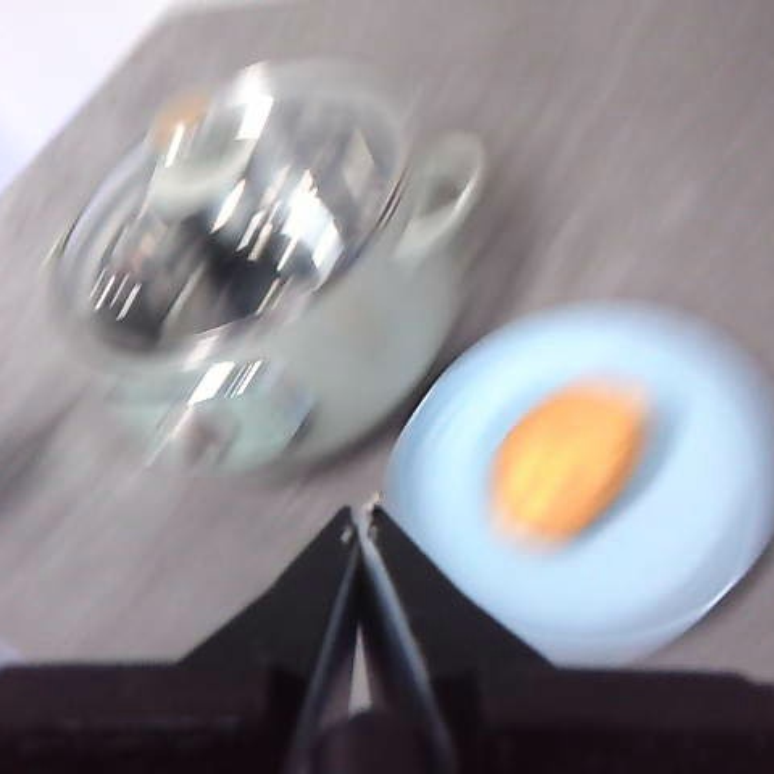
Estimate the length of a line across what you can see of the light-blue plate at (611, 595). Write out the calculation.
Actual size: about 19.7 cm
Opposite edges: (476, 345), (723, 592)
Size in the image = sqrt((723 - 476)^2 + (592 - 345)^2) = 349 px
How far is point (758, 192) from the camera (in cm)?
48.8
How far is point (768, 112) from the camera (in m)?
0.53
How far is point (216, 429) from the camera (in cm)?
41.4
